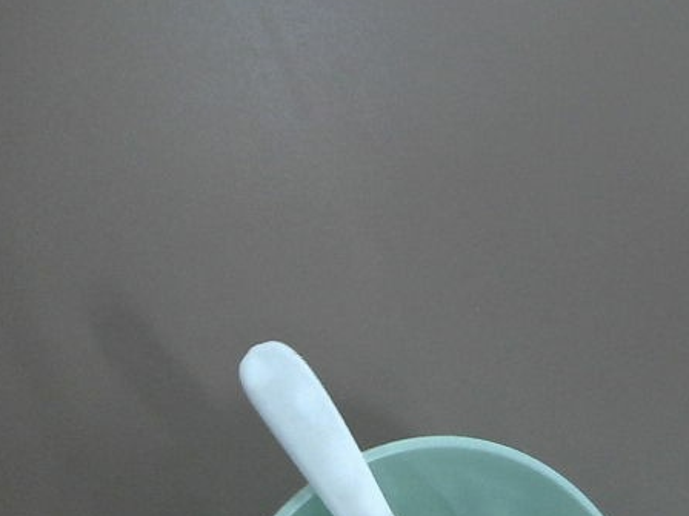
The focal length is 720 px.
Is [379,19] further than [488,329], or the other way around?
[379,19]

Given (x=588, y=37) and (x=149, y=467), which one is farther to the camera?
(x=588, y=37)

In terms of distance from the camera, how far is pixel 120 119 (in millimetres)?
264

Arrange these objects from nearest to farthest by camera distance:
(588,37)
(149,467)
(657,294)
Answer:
(149,467) → (657,294) → (588,37)

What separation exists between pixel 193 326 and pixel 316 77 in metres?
0.111

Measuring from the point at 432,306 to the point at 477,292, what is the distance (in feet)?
0.067

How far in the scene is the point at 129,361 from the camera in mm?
243

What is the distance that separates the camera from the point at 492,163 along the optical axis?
0.298 meters

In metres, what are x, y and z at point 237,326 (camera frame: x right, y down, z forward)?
(-0.038, 0.024, 0.255)

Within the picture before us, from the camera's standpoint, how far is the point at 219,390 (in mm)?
248

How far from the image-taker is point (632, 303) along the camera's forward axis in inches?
11.74

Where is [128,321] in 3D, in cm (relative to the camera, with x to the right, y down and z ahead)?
(-7.3, 2.2, 24.6)

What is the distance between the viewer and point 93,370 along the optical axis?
0.240 metres

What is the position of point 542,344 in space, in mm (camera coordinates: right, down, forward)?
(79, 35, 282)

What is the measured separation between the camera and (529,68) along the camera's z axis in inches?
12.43

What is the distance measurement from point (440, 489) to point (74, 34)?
0.206 metres

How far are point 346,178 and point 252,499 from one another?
123 millimetres

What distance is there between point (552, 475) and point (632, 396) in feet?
0.298

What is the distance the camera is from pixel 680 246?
31.2cm

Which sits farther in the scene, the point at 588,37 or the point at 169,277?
the point at 588,37

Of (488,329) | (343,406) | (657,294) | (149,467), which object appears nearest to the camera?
(149,467)

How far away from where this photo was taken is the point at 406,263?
277 mm

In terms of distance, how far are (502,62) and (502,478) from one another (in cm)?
18.2
